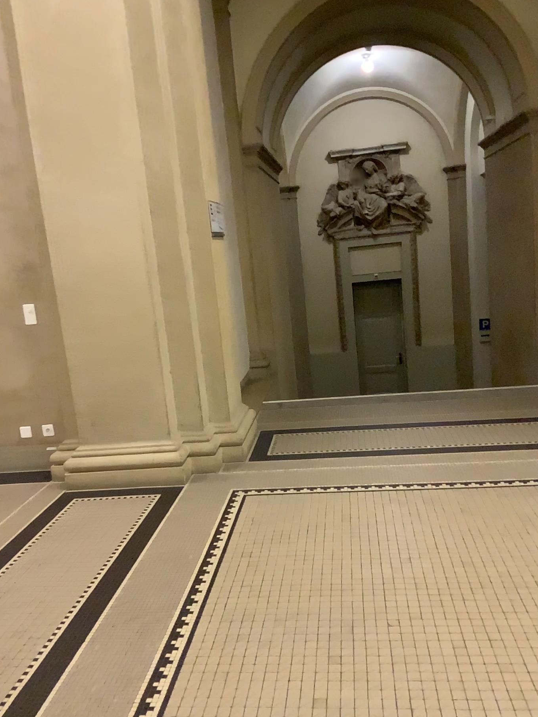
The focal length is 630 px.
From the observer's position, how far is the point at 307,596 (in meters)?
2.68

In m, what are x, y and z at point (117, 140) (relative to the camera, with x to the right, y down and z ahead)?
(-0.94, -1.35, 3.88)

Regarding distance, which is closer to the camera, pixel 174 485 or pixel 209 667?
pixel 209 667

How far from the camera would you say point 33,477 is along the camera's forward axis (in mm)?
4623

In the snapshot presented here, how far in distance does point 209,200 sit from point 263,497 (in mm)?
2135

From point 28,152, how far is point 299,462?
2745mm

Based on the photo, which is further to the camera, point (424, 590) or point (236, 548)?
point (236, 548)

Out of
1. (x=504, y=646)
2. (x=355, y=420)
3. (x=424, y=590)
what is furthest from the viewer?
(x=355, y=420)

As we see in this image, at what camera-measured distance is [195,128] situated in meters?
4.26

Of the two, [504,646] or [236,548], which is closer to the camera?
[504,646]

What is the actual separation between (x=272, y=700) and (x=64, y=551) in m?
1.61

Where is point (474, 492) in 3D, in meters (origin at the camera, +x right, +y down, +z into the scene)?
(1.16, 0.75, 3.58)

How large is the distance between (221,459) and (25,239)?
6.79 ft

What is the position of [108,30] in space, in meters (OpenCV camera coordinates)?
(-0.98, -1.99, 3.81)

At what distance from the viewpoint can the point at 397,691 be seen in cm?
209

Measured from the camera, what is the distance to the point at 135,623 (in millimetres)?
2595

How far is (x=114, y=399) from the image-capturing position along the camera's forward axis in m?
4.18

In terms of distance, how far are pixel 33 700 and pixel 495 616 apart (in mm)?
1696

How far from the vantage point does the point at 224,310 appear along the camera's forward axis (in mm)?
4726

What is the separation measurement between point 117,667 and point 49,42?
347cm

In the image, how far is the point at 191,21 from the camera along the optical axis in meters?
4.11

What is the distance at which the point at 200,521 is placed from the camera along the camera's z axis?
11.5 ft

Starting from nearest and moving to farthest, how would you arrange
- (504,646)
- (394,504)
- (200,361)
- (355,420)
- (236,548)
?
1. (504,646)
2. (236,548)
3. (394,504)
4. (200,361)
5. (355,420)
